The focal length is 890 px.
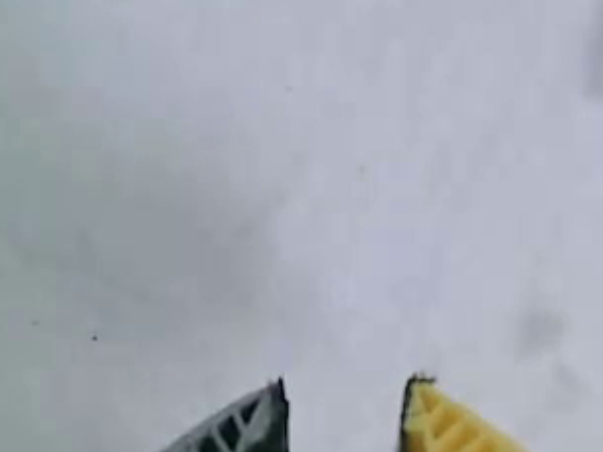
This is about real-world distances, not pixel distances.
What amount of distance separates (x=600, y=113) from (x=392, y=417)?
8.9 centimetres

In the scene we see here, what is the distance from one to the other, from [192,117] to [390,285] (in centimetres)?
5.9

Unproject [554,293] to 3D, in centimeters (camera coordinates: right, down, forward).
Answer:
(5.8, 1.5, 19.9)

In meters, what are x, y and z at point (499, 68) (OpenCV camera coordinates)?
(0.047, -0.038, 0.213)

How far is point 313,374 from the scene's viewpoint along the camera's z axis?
0.191 meters

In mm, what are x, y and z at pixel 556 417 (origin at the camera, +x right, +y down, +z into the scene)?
(56, 42, 191)

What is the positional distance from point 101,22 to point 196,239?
5.5 centimetres

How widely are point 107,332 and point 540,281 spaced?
0.096 m

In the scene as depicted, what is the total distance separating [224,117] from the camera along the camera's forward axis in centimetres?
20.6

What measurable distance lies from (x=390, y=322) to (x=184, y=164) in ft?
0.190

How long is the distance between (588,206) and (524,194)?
0.050 ft

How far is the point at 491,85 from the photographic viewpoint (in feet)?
0.695

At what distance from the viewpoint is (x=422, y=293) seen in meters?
0.197

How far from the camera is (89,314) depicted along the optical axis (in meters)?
0.192

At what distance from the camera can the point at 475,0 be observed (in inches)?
8.55

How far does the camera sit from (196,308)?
19.4cm

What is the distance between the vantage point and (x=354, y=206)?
0.663ft

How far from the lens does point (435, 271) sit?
0.653 ft
